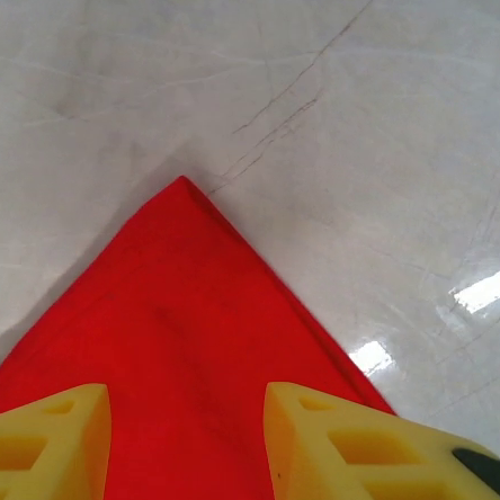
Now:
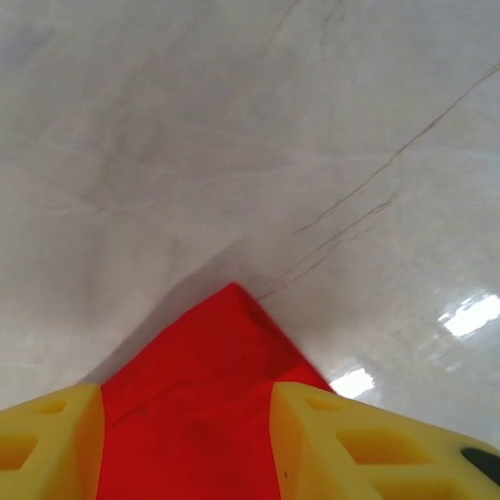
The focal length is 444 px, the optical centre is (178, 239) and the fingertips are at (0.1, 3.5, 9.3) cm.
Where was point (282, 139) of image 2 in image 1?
[219, 46]
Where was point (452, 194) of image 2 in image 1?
[369, 89]
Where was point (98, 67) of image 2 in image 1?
out of view
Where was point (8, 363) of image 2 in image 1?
out of view
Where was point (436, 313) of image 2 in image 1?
[363, 201]
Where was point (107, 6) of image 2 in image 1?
out of view
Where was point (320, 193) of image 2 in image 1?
[255, 94]
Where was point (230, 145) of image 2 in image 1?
[175, 55]
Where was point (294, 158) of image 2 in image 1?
[230, 63]
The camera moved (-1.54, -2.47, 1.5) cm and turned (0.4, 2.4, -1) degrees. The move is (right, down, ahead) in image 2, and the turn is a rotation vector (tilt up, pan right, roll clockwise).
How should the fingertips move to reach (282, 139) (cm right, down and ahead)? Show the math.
Match in image 1: (219, 46)
Lens distortion: small
Without the rotation = (219, 46) rotated by (-0.4, -2.4, 1) degrees = (204, 51)
Parallax in y = 51 - 139 = -88 px
Pixels from centre = 51 - 239 = -188 px
Depth = (focal length * move down - pixels from centre * move ahead) / parallax = (444 * (-2.47) - (-188) * 1.5) / (-88) = (-1096.68 - (-282)) / (-88) = -814.68 / (-88) = 9.3 cm
Right of the camera = (x - centre x) * depth / focal length = (282 - 178) * 9.3 / 444 = 2.2 cm
Down from the camera = (y - centre y) * depth / focal length = (139 - 239) * 9.3 / 444 = -2.1 cm
Offset = (right, down, depth) - fingertips = (2.2, -2.1, 9.3) - (0.1, 3.5, 9.3) = (2.1, -5.6, 0.0) cm
Would the fingertips close on that exact spot? no
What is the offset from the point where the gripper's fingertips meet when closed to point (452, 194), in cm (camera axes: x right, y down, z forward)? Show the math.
Match in image 1: (369, 89)
Lens distortion: small
Without the rotation = (369, 89) rotated by (-0.4, -2.4, 1) degrees = (349, 98)
Parallax in x = 349 - 452 = -103 px
Pixels from centre = 349 - 178 = 171 px
Depth = (focal length * move right - pixels from centre * move ahead) / parallax = (444 * (-1.54) - 171 * 1.5) / (-103) = (-683.76 - 256.5) / (-103) = -940.26 / (-103) = 9.1 cm
Right of the camera = (x - centre x) * depth / focal length = (452 - 178) * 9.1 / 444 = 5.6 cm
Down from the camera = (y - centre y) * depth / focal length = (194 - 239) * 9.1 / 444 = -0.9 cm
Offset = (right, down, depth) - fingertips = (5.6, -0.9, 9.1) - (0.1, 3.5, 9.3) = (5.5, -4.4, -0.2) cm
Would the fingertips close on that exact spot? no
